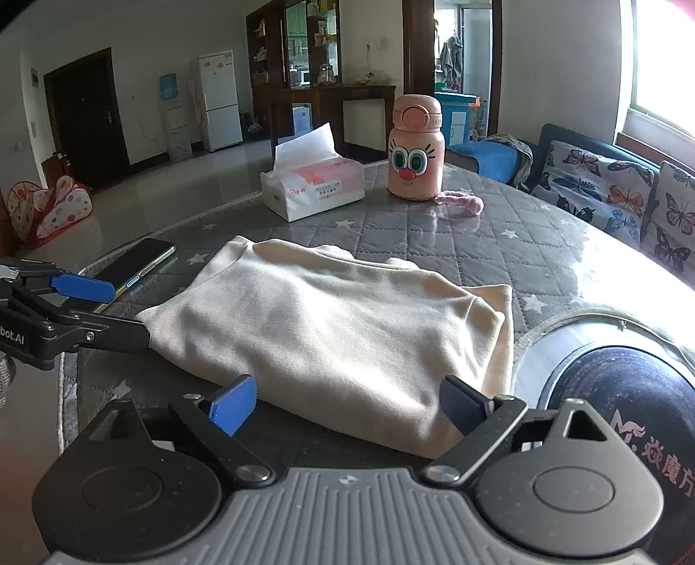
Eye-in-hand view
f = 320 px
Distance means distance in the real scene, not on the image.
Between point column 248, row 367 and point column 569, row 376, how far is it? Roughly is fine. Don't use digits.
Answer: twenty-four centimetres
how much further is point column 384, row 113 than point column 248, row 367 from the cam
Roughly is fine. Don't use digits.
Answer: two hundred twenty-four centimetres
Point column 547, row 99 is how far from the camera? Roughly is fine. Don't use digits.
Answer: one hundred thirty-five centimetres
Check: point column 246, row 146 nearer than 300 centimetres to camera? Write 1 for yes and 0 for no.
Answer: 0
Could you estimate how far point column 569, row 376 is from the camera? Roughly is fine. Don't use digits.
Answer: twenty-one centimetres
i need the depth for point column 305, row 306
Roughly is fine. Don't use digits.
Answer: twenty-three centimetres
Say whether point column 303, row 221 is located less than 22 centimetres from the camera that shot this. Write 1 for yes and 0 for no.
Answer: 0
